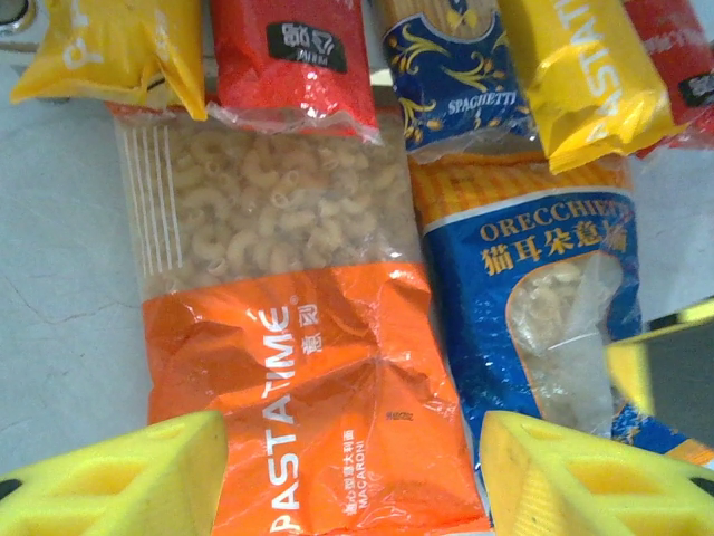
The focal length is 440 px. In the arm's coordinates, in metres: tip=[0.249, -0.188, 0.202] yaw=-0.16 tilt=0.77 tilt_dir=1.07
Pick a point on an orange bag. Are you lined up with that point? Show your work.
Orange bag: pixel (301, 369)
Where the gripper would land if lowered straight down: (266, 407)
Gap right in the picture: about 0.017 m
Gap up in the picture: about 0.020 m
Picture right, in the arm's axes = (cos(yaw), sin(yaw)) = (cos(-0.16), sin(-0.16)) = (0.987, -0.159)
Picture up, in the arm's axes = (-sin(yaw), cos(yaw)) = (0.159, 0.987)
Move = gap right * picture right + gap up * picture up = 0.017 * (0.987, -0.159) + 0.020 * (0.159, 0.987) = (0.020, 0.017) m
New position = tip + move = (0.249, -0.188) + (0.020, 0.017) = (0.269, -0.171) m
Length of the move = sqrt(0.020^2 + 0.017^2) = 0.026 m
Lined up (within 0.02 m)? 0.026 >= 0.02, so no
